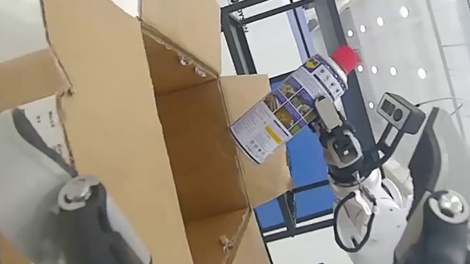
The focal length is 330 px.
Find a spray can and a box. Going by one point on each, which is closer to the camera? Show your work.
Spray can: at (285, 110), depth ≈ 41.8 cm
Box: at (199, 178), depth ≈ 54.9 cm
Depths: 41.8 < 54.9
Closer to the camera: spray can
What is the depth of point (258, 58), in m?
3.147
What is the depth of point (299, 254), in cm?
338.1
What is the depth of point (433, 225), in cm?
7.8
